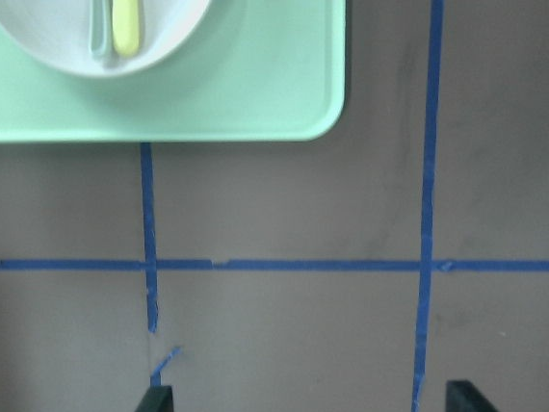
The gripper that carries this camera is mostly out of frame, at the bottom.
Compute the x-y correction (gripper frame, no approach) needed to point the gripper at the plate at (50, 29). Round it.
Left: 0.20 metres, up: 0.20 metres.
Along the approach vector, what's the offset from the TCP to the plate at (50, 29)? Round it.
0.22 metres.
